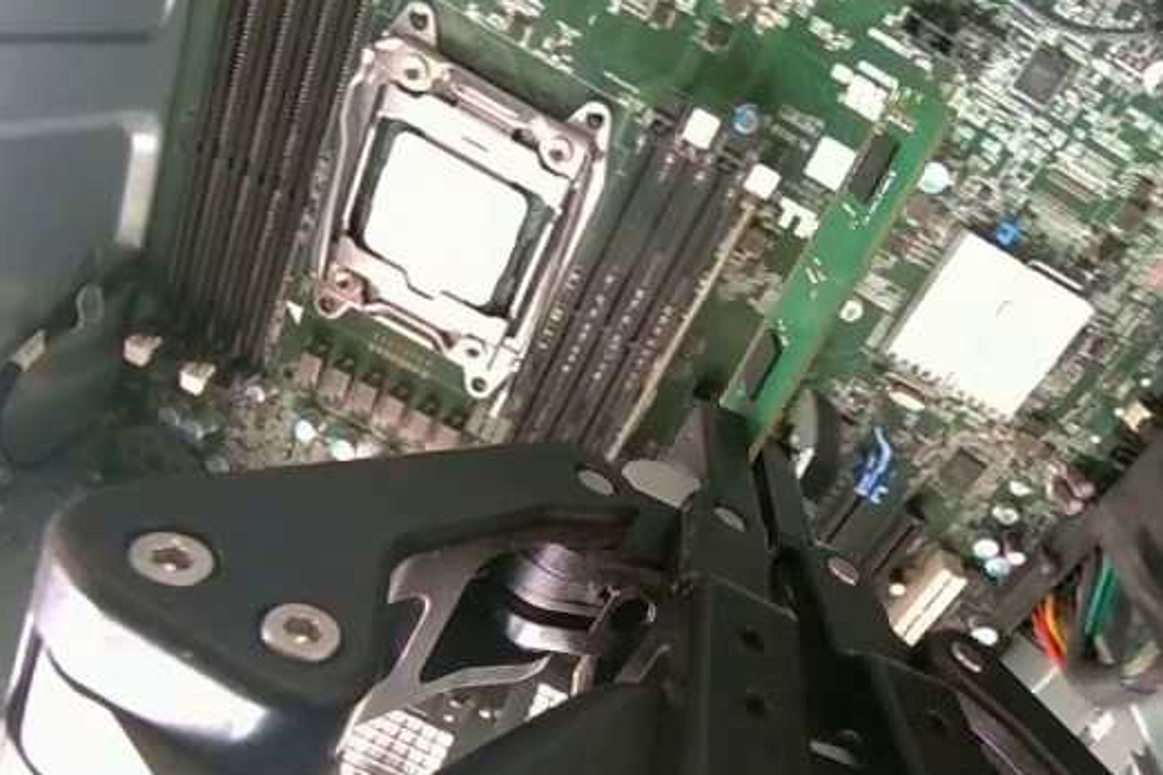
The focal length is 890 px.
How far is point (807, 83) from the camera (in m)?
0.243
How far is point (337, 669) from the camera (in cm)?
7.3
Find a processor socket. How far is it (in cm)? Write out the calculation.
Pixel: (464, 192)
Edge pixels: (340, 143), (569, 263)
Size in pixels = sqrt((569 - 340)**2 + (263 - 143)**2) = 259 px
Real size ~ 7.7 cm
Depth = focal length * real size / size in pixels = 890 * 7.7 / 259 = 26.5 cm
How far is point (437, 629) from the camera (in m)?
0.102
